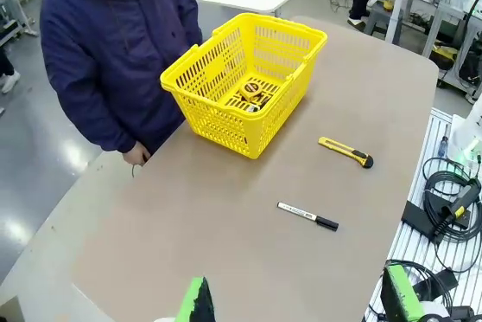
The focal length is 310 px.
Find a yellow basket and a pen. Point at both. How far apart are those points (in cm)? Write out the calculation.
Yellow basket: at (269, 51), depth ≈ 82.3 cm
Pen: at (325, 222), depth ≈ 64.5 cm
Difference across the image ≈ 46.4 cm
Depth difference = 82.3 − 64.5 = 17.8 cm
Straight-line distance = √(difference across the image² + depth difference²) = √(46.4² + 17.8²) = 49.7 cm
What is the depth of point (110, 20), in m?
0.622
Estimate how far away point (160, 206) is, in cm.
66.8
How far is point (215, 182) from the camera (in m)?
0.705
